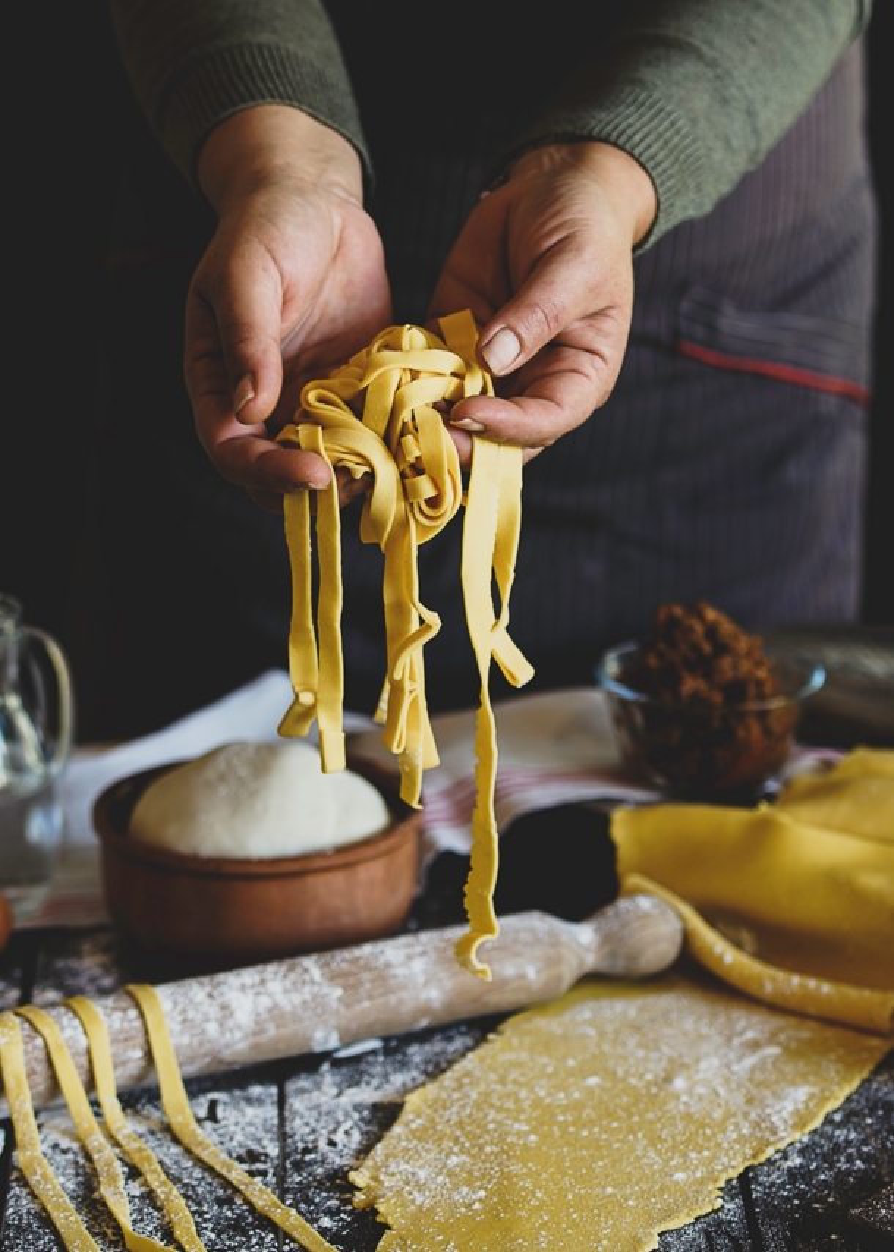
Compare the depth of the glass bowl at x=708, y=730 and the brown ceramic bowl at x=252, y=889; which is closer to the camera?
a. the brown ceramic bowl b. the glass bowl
a
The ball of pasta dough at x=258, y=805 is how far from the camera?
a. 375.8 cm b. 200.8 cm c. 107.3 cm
c
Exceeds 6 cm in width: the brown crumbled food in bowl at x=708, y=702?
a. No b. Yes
b
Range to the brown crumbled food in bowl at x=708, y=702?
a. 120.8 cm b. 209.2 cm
a
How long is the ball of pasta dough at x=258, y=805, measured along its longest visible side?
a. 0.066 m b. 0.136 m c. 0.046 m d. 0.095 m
b
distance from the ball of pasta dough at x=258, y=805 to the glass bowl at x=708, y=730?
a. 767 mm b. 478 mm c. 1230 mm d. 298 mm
d
